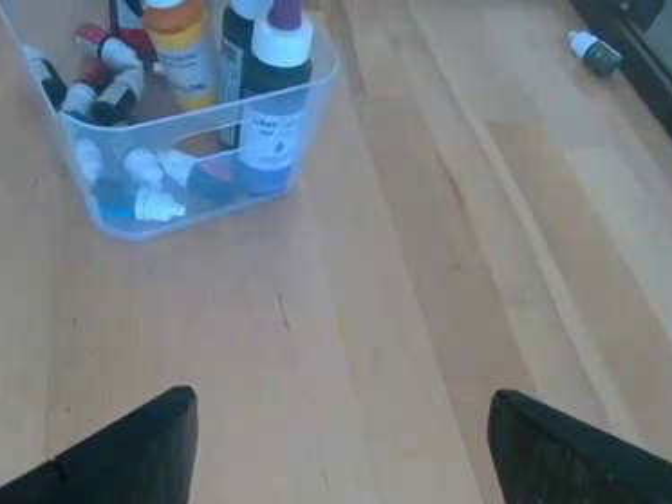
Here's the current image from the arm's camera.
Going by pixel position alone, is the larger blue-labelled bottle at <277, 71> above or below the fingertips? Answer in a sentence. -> In the picture, the larger blue-labelled bottle at <277, 71> is above the fingertips.
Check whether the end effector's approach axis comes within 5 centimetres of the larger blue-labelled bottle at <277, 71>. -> No.
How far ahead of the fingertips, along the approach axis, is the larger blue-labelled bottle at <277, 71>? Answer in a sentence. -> Along the tool axis, the larger blue-labelled bottle at <277, 71> sits beyond the tool tip by 0.202 metres.
